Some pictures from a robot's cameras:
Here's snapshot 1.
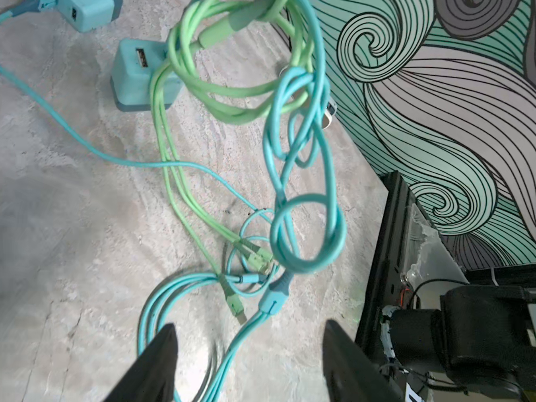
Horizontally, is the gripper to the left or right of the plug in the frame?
right

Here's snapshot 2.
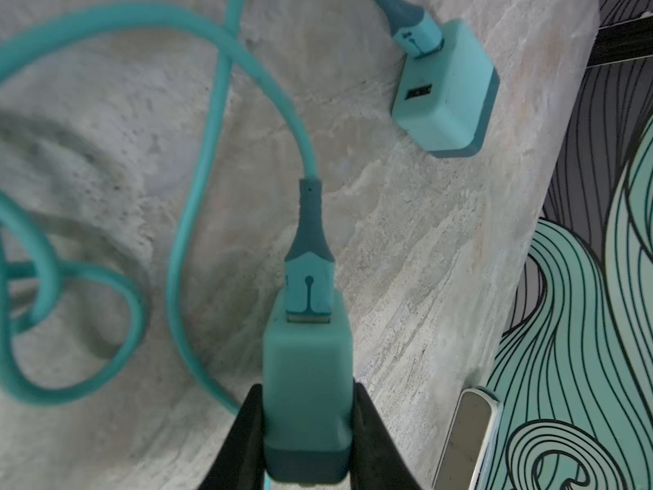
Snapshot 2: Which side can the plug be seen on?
right

